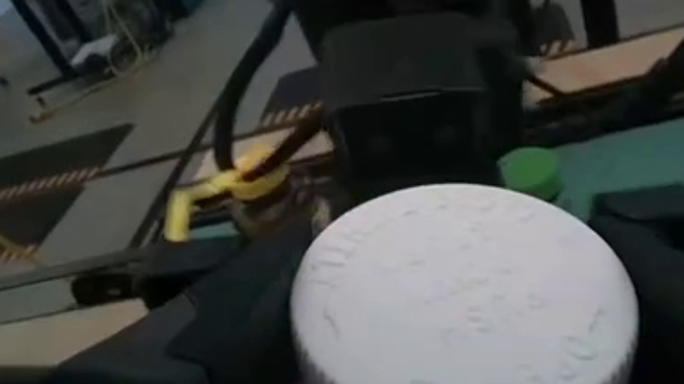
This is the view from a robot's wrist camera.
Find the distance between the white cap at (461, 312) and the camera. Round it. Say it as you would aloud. Eight centimetres.
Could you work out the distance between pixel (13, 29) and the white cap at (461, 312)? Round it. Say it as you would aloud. Five hundred eighty-two centimetres.
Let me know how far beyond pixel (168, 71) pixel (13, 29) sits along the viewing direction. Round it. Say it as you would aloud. One hundred twenty-nine centimetres.
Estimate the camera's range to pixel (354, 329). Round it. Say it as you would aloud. Eight centimetres.
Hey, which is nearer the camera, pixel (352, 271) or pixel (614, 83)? Pixel (352, 271).
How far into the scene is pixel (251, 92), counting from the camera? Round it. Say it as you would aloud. Three hundred ten centimetres.
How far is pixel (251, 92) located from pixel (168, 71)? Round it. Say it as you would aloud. Ninety-two centimetres.
